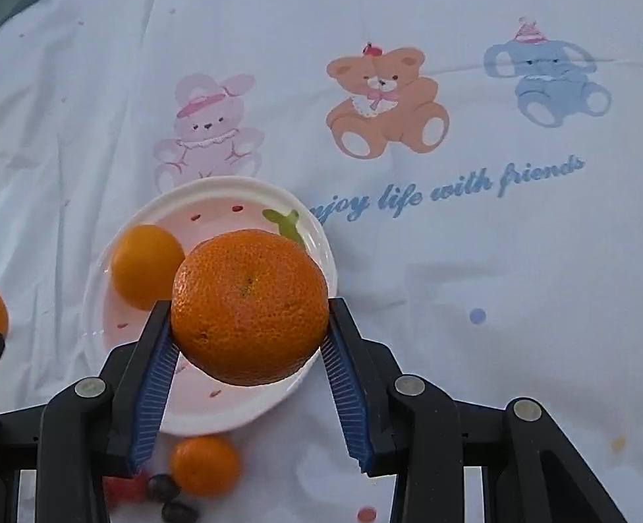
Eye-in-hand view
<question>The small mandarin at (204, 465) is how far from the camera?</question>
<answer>roughly 8.5 in</answer>
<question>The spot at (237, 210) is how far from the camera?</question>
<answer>roughly 12.5 in</answer>
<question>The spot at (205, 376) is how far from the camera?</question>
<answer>roughly 10.8 in</answer>
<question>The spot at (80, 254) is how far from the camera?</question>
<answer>roughly 12.7 in</answer>
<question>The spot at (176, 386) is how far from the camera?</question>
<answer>roughly 10.6 in</answer>
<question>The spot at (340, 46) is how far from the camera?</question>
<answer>roughly 14.6 in</answer>
